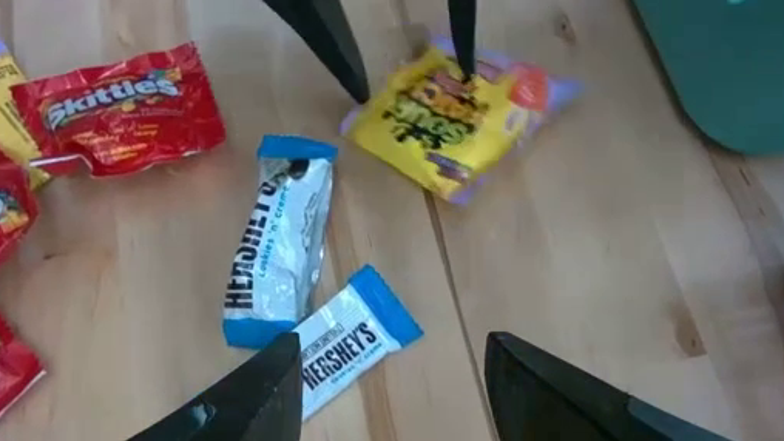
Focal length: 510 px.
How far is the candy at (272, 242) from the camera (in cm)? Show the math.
True size ≈ 3.1 cm
Edge pixels: (243, 236), (321, 254)
Apparent size = √((321 - 243)² + (254 - 236)²) = 80 px
Distance from the camera = focal length · true size / apparent size = 510 · 3.1 / 80 = 19.8 cm
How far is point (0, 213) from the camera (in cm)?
19.4
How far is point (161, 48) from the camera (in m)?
0.240
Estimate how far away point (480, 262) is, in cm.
20.2
